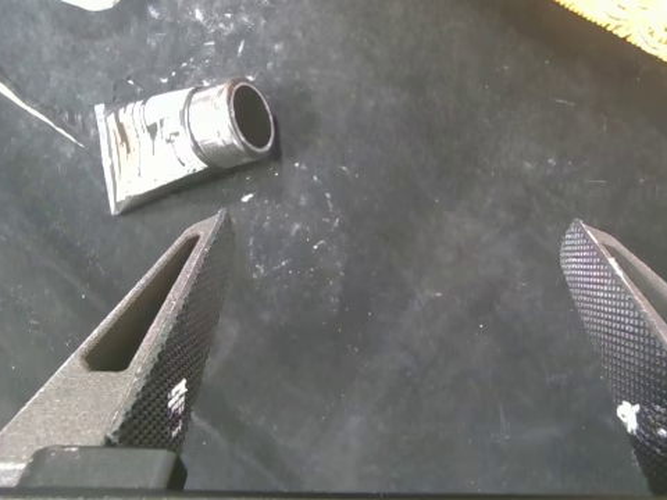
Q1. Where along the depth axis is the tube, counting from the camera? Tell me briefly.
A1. Depth: 0.25 m.

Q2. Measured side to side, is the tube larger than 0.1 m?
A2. No.

